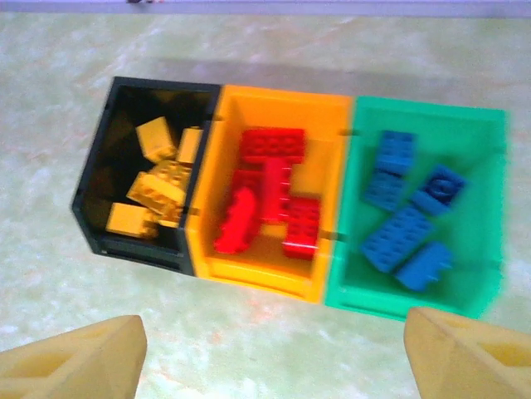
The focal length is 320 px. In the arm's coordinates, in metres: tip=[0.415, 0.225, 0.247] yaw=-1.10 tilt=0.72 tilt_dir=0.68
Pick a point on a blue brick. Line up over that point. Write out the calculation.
Blue brick: pixel (387, 247)
Going straight down, the gripper lands at: (316, 301)
Offset right in the image ~ 0.068 m
Offset up in the image ~ 0.046 m
Image right, in the arm's axes = (cos(yaw), sin(yaw)) = (cos(-1.10), sin(-1.10)) = (0.454, -0.891)
Image up, in the arm's axes = (-sin(yaw), cos(yaw)) = (0.891, 0.454)
Move = offset right * image right + offset up * image up = 0.068 * (0.454, -0.891) + 0.046 * (0.891, 0.454) = (0.072, -0.040) m
Target = tip + move = (0.415, 0.225) + (0.072, -0.040) = (0.487, 0.185) m
Length of the move = sqrt(0.072**2 + (-0.040)**2) = 0.082 m
Lined up already (within 0.02 m)? 0.082 >= 0.02, so no
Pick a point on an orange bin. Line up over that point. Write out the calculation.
Orange bin: pixel (262, 266)
Going straight down, the gripper lands at: (316, 301)
Offset right in the image ~ -0.045 m
Offset up in the image ~ 0.032 m
Image right, in the arm's axes = (cos(yaw), sin(yaw)) = (cos(-1.10), sin(-1.10)) = (0.454, -0.891)
Image up, in the arm's axes = (-sin(yaw), cos(yaw)) = (0.891, 0.454)
Move = offset right * image right + offset up * image up = -0.045 * (0.454, -0.891) + 0.032 * (0.891, 0.454) = (0.008, 0.055) m
Target = tip + move = (0.415, 0.225) + (0.008, 0.055) = (0.423, 0.280) m
Length of the move = sqrt(0.008**2 + 0.055**2) = 0.056 m
Lined up already (within 0.02 m)? 0.056 >= 0.02, so no
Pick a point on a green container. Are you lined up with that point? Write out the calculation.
Green container: pixel (460, 137)
Going straight down, the gripper lands at: (316, 301)
Offset right in the image ~ 0.135 m
Offset up in the image ~ 0.135 m
Image right, in the arm's axes = (cos(yaw), sin(yaw)) = (cos(-1.10), sin(-1.10)) = (0.454, -0.891)
Image up, in the arm's axes = (-sin(yaw), cos(yaw)) = (0.891, 0.454)
Move = offset right * image right + offset up * image up = 0.135 * (0.454, -0.891) + 0.135 * (0.891, 0.454) = (0.182, -0.059) m
Target = tip + move = (0.415, 0.225) + (0.182, -0.059) = (0.597, 0.166) m
Length of the move = sqrt(0.182**2 + (-0.059)**2) = 0.191 m
Lined up (within 0.02 m)? 0.191 >= 0.02, so no
